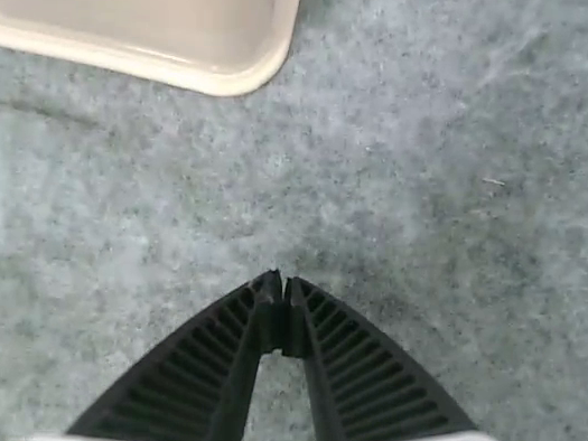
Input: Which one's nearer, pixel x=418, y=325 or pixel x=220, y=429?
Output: I'd say pixel x=220, y=429.
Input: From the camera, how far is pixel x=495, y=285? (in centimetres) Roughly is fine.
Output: 14 cm from the camera.
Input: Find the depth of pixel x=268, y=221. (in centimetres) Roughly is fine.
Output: That's 14 cm.
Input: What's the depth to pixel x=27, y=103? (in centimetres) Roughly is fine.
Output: Around 14 cm.
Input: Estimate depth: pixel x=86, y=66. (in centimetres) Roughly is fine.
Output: Somewhere near 14 cm.
